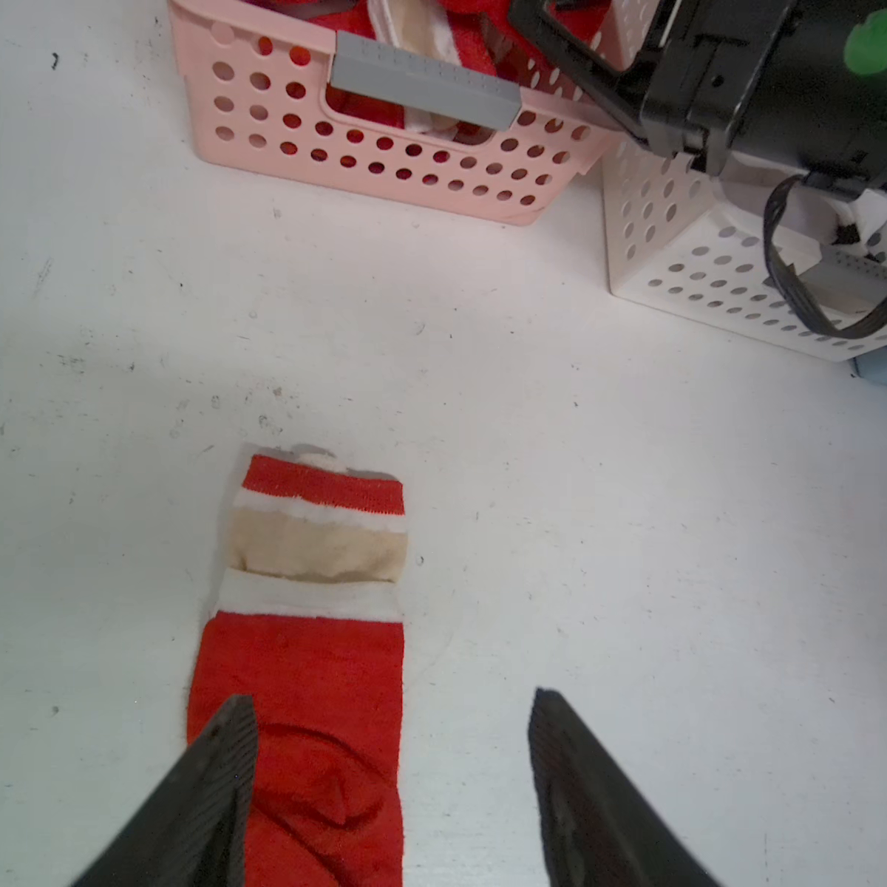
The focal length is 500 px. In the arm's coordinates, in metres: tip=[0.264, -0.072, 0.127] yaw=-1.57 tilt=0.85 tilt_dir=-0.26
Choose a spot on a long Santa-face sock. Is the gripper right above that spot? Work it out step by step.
Long Santa-face sock: at (299, 644)
Going straight down, the gripper lands at: (317, 671)
Gap right in the picture ≈ -0.008 m
Gap up in the picture ≈ 0.009 m
Picture right, in the arm's axes = (cos(yaw), sin(yaw)) = (cos(-1.57), sin(-1.57)) = (0.001, -1.000)
Picture up, in the arm's axes = (-sin(yaw), cos(yaw)) = (1.000, 0.001)
Move = gap right × picture right + gap up × picture up = -0.008 × (0.001, -1.000) + 0.009 × (1.000, 0.001) = (0.009, 0.008) m
New position = tip + move = (0.264, -0.072) + (0.009, 0.008) = (0.273, -0.064) m
Length of the move = √(0.009² + 0.008²) = 0.012 m
Lined up (within 0.02 m)? 0.012 < 0.02, so yes
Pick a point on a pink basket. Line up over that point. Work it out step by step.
Pink basket: at (255, 60)
Going straight down, the gripper lands at: (317, 671)
Gap right in the picture ≈ -0.043 m
Gap up in the picture ≈ 0.213 m
Picture right, in the arm's axes = (cos(yaw), sin(yaw)) = (cos(-1.57), sin(-1.57)) = (0.001, -1.000)
Picture up, in the arm's axes = (-sin(yaw), cos(yaw)) = (1.000, 0.001)
Move = gap right × picture right + gap up × picture up = -0.043 × (0.001, -1.000) + 0.213 × (1.000, 0.001) = (0.213, 0.043) m
New position = tip + move = (0.264, -0.072) + (0.213, 0.043) = (0.477, -0.029) m
Length of the move = √(0.213² + 0.043²) = 0.217 m
Lined up already (within 0.02 m)? 0.217 ≥ 0.02, so no
